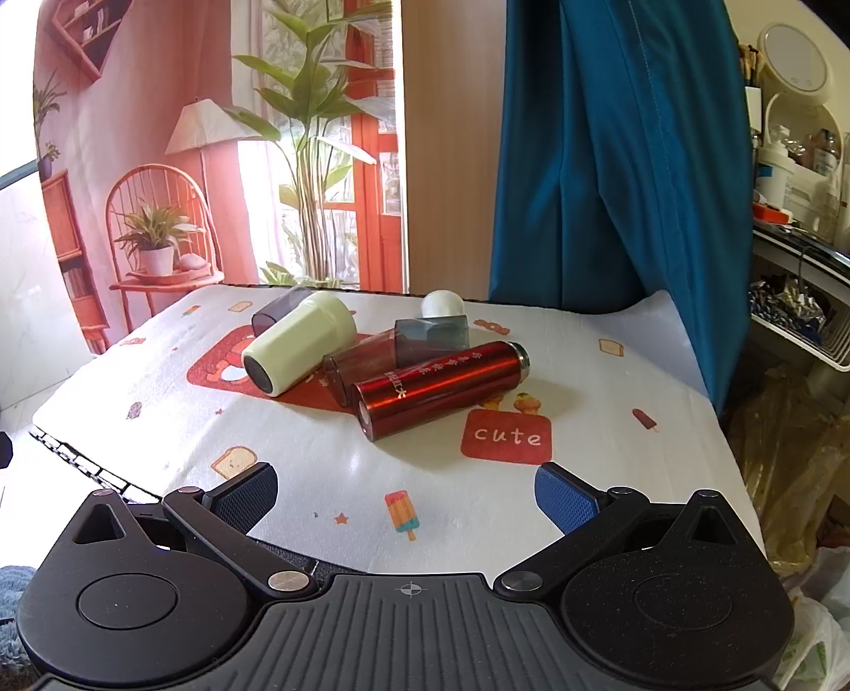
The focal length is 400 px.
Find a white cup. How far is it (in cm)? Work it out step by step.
Pixel: (442, 304)
Opposite edges: (421, 305), (464, 302)
Apparent span = sqrt((464 - 421)^2 + (305 - 302)^2) = 43 px
Physical span ≈ 6.1 cm
Distance = focal length * physical span / apparent span = 400 * 6.1 / 43 = 56.7 cm
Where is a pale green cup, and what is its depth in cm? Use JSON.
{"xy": [298, 343], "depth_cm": 44.8}
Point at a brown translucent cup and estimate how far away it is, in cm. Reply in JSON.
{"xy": [362, 367], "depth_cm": 41.8}
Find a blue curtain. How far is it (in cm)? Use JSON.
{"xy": [611, 160], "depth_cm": 40.6}
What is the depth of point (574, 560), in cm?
6.1
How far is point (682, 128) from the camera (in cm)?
28.3
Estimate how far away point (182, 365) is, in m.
0.525
